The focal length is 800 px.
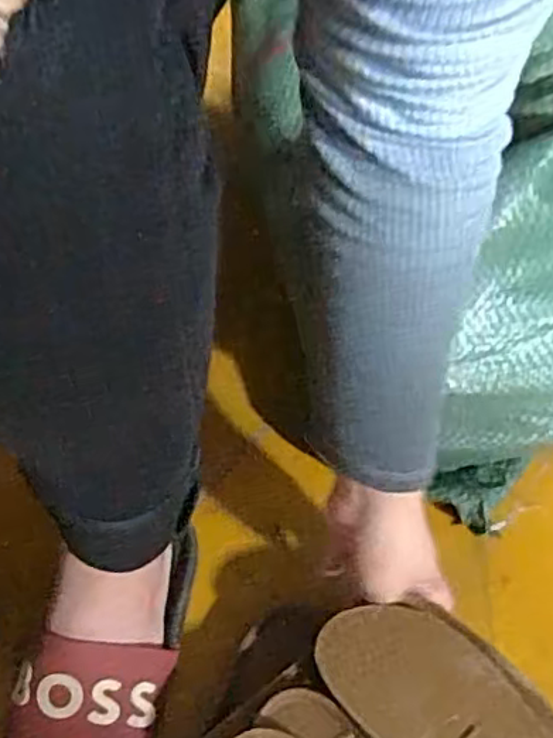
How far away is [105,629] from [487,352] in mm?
292

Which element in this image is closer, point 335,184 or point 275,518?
point 335,184

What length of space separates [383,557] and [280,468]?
190 millimetres

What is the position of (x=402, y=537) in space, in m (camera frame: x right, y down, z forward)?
(0.075, 0.101, 0.472)

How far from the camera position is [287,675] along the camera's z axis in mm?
499

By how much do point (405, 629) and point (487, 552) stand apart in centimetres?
15.4

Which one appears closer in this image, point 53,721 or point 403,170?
point 403,170

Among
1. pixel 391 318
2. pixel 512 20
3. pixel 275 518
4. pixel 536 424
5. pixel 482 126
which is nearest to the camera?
pixel 512 20

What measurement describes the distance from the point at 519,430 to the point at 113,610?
30.0cm

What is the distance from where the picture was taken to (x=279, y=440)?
66.2 centimetres

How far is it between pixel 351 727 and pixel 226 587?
16.1 cm

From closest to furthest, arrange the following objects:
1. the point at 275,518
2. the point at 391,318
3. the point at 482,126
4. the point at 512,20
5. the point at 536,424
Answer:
the point at 512,20 < the point at 482,126 < the point at 391,318 < the point at 536,424 < the point at 275,518

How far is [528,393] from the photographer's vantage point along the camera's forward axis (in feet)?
1.72

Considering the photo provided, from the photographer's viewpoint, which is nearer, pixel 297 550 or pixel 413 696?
pixel 413 696

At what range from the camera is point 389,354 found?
410 mm

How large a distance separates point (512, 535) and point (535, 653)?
9.9cm

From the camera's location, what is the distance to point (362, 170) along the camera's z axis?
372 millimetres

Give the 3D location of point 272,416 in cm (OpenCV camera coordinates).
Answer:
(-0.4, 4.2, 67.9)

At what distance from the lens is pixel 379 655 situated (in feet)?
1.61

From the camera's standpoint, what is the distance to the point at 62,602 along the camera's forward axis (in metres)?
0.48

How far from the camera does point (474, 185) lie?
1.234 ft

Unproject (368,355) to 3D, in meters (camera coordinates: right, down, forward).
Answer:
(0.045, -0.004, 0.414)

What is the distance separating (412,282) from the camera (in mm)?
395
